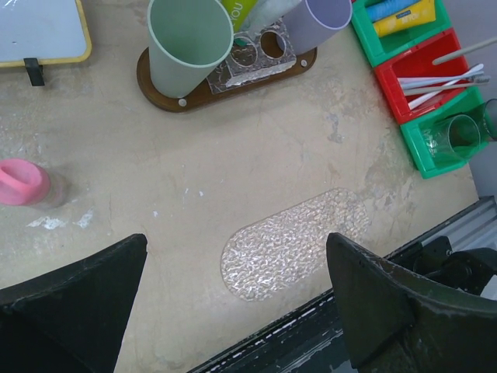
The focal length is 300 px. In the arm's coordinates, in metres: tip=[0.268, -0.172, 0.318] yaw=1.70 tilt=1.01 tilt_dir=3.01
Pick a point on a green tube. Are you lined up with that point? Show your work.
Green tube: pixel (238, 11)
Spot straight below the gripper: (162, 232)
Error right in the image ≈ 0.059 m
Error up in the image ≈ 0.255 m
Image right, in the arm's axes = (cos(yaw), sin(yaw)) = (cos(1.70), sin(1.70)) = (-0.129, 0.992)
Image up, in the arm's axes = (-sin(yaw), cos(yaw)) = (-0.992, -0.129)
Move = error right * image right + error up * image up = 0.059 * (-0.129, 0.992) + 0.255 * (-0.992, -0.129) = (-0.261, 0.026) m
Target = tip + move = (0.268, -0.172) + (-0.261, 0.026) = (0.007, -0.146) m
Length of the move = sqrt((-0.261)^2 + 0.026^2) = 0.262 m
Lined up (within 0.02 m)? 0.262 >= 0.02, so no
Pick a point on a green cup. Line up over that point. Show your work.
Green cup: pixel (190, 31)
Spot straight below the gripper: (162, 232)
Error right in the image ≈ 0.011 m
Error up in the image ≈ 0.241 m
Image right, in the arm's axes = (cos(yaw), sin(yaw)) = (cos(1.70), sin(1.70)) = (-0.129, 0.992)
Image up, in the arm's axes = (-sin(yaw), cos(yaw)) = (-0.992, -0.129)
Move = error right * image right + error up * image up = 0.011 * (-0.129, 0.992) + 0.241 * (-0.992, -0.129) = (-0.240, -0.020) m
Target = tip + move = (0.268, -0.172) + (-0.240, -0.020) = (0.028, -0.192) m
Length of the move = sqrt((-0.240)^2 + (-0.020)^2) = 0.241 m
Lined up before the move (within 0.02 m)? 0.241 >= 0.02, so no
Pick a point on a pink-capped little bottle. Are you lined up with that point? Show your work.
Pink-capped little bottle: pixel (26, 184)
Spot straight below the gripper: (162, 232)
Error right in the image ≈ -0.131 m
Error up in the image ≈ 0.043 m
Image right, in the arm's axes = (cos(yaw), sin(yaw)) = (cos(1.70), sin(1.70)) = (-0.129, 0.992)
Image up, in the arm's axes = (-sin(yaw), cos(yaw)) = (-0.992, -0.129)
Move = error right * image right + error up * image up = -0.131 * (-0.129, 0.992) + 0.043 * (-0.992, -0.129) = (-0.026, -0.135) m
Target = tip + move = (0.268, -0.172) + (-0.026, -0.135) = (0.242, -0.307) m
Length of the move = sqrt((-0.026)^2 + (-0.135)^2) = 0.137 m
Lined up (within 0.02 m)? 0.137 >= 0.02, so no
